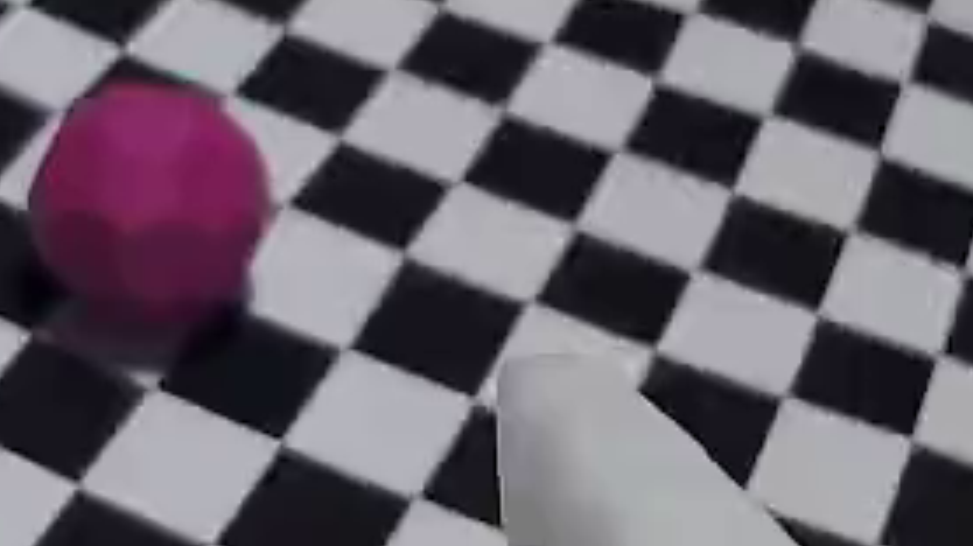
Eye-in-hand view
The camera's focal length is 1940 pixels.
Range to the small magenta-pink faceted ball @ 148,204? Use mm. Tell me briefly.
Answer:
The small magenta-pink faceted ball @ 148,204 sits 252 mm from the camera.
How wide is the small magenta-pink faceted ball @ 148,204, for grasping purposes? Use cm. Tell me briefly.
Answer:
The small magenta-pink faceted ball @ 148,204 is approximately 3.1 cm in width.
